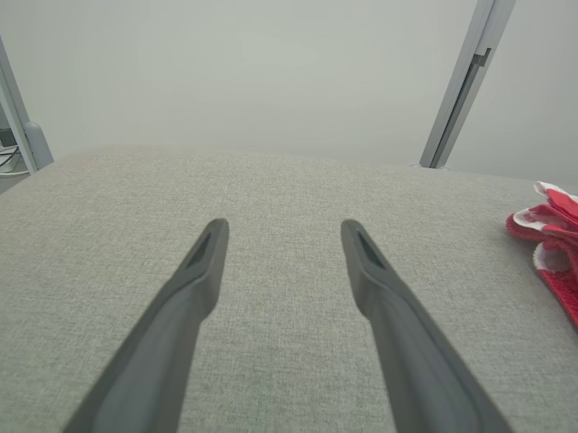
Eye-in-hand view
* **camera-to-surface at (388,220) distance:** 28.7 cm
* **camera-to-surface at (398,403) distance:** 6.3 cm
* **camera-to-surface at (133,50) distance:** 62.4 cm
